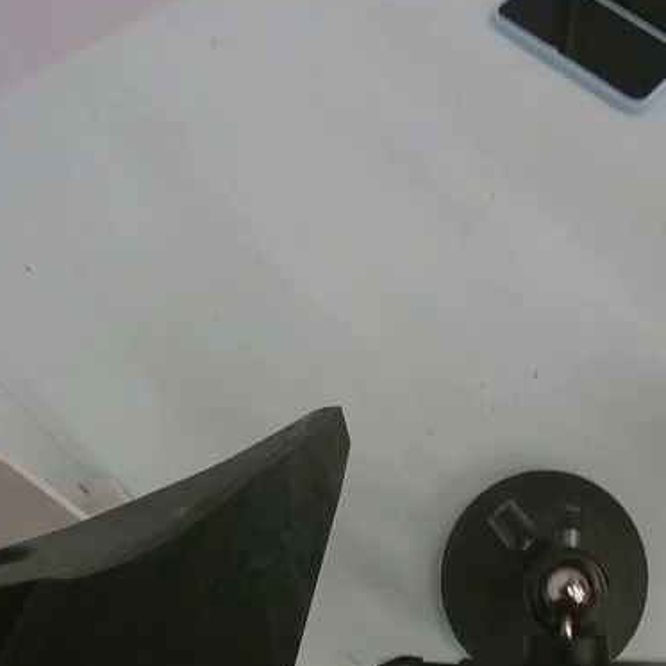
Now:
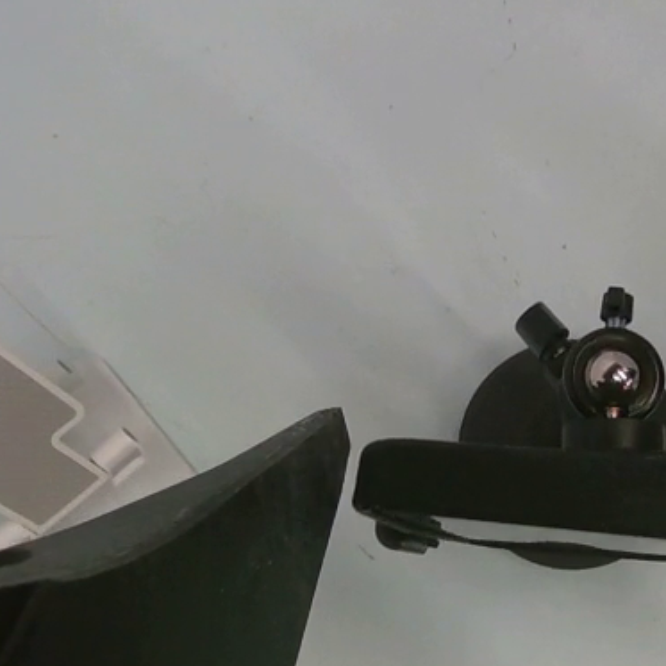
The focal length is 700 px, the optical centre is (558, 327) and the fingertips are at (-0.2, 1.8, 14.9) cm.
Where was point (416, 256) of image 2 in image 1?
[403, 385]
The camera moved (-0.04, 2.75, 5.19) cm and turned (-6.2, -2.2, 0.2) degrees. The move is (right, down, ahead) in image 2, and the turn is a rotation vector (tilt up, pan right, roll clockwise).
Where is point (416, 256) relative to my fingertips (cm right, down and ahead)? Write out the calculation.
Match in image 1: (403, 385)
Lens distortion: small
Corrected for the turn = (403, 385) rotated by (6.2, 2.2, -0.2) degrees = (432, 309)
Disparity in y = 309 - 256 = 53 px
Pixels from centre = 309 - 327 = -18 px
Depth = (focal length · move down - pixels from centre · move ahead) / disparity = (700 · 2.75 - (-18) · 5.19) / 53 = (1925 - (-93.42)) / 53 = 2018.42 / 53 = 38.1 cm
Right of the camera = (x - centre x) · depth / focal length = (416 - 558) · 38.1 / 700 = -7.7 cm
Down from the camera = (y - centre y) · depth / focal length = (256 - 327) · 38.1 / 700 = -3.9 cm
From the fingertips = (right, down, depth) - fingertips = (-7.7, -3.9, 38.1) - (-0.2, 1.8, 14.9) = (-7.5, -5.7, 23.2) cm
If I closed now, would that point be between the fingertips? no
